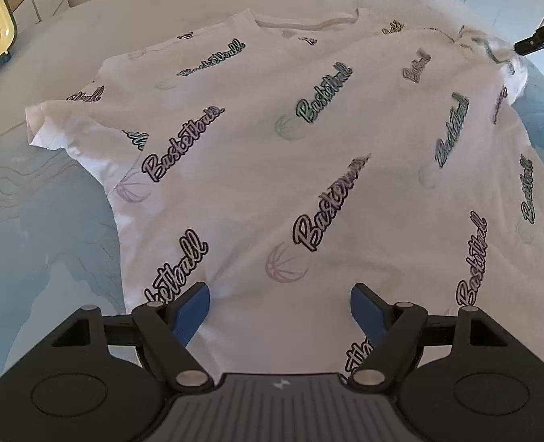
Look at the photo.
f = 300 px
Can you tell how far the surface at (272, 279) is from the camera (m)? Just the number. 0.138
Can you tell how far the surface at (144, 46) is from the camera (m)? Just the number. 0.270
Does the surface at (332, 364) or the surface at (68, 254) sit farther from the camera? surface at (68, 254)
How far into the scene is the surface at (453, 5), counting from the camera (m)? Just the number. 0.394
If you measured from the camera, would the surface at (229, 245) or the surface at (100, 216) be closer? surface at (229, 245)
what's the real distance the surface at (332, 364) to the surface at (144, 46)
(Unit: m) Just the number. 0.341
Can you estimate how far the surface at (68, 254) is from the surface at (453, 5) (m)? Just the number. 0.707
